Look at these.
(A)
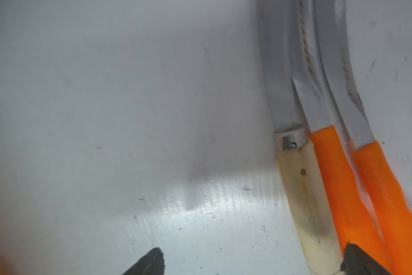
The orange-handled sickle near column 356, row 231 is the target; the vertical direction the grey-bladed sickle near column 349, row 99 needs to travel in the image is down.
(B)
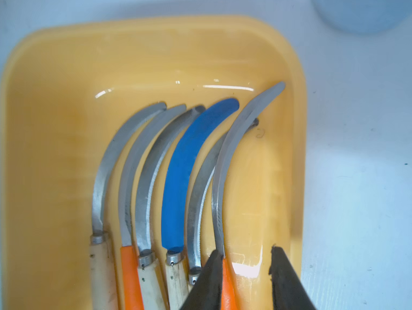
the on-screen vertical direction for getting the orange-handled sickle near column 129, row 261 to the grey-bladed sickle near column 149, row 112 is up
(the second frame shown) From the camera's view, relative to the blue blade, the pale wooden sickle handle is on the left.
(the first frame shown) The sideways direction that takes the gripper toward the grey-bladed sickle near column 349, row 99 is right.
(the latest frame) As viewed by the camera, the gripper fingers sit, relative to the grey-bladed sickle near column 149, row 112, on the right.
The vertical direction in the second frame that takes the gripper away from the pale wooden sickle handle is up.
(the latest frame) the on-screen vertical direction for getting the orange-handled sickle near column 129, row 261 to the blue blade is up
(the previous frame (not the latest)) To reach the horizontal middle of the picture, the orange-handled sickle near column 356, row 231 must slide left.
